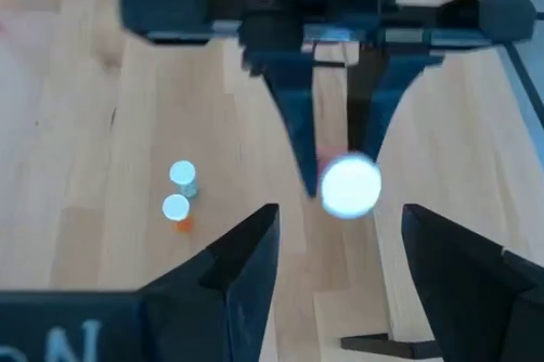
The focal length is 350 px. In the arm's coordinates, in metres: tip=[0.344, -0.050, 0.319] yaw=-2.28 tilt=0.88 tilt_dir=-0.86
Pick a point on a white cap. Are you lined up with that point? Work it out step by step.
White cap: pixel (350, 181)
Spot straight below the gripper: (260, 318)
Offset right in the picture ≈ 0.015 m
Offset up in the picture ≈ 0.030 m
Picture right, in the arm's axes = (cos(yaw), sin(yaw)) = (cos(-2.28), sin(-2.28)) = (-0.651, -0.759)
Picture up, in the arm's axes = (-sin(yaw), cos(yaw)) = (0.759, -0.651)
Move = offset right × picture right + offset up × picture up = 0.015 × (-0.651, -0.759) + 0.030 × (0.759, -0.651) = (0.013, -0.031) m
New position = tip + move = (0.344, -0.050) + (0.013, -0.031) = (0.357, -0.081) m
Distance to move = √(0.013² + (-0.031)²) = 0.034 m
Lined up (within 0.02 m)? 0.034 ≥ 0.02, so no
